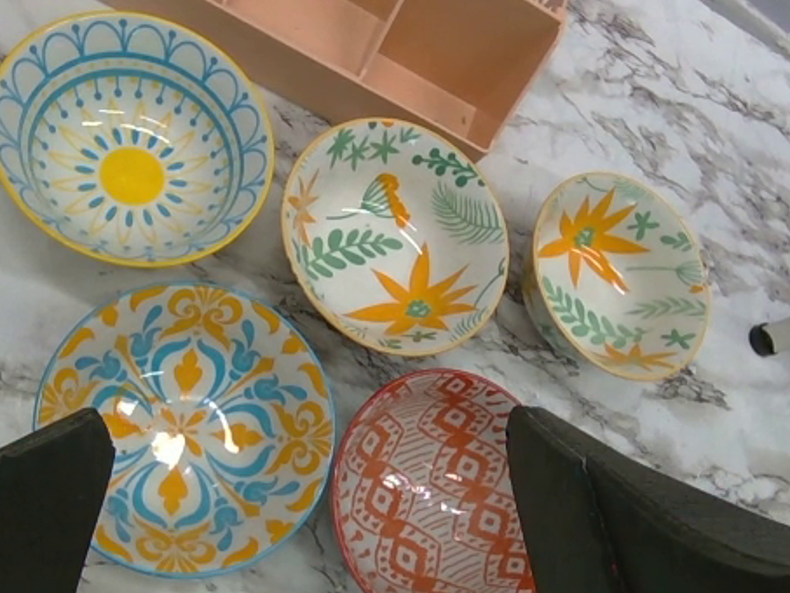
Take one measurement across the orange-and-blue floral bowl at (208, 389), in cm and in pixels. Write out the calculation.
True size ≈ 12.1 cm
Edge pixels: (127, 293), (257, 559)
Size in pixels = √((257 - 127)² + (559 - 293)²) = 296 px
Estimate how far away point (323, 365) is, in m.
0.362
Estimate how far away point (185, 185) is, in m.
0.346
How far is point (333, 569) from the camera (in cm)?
33.8
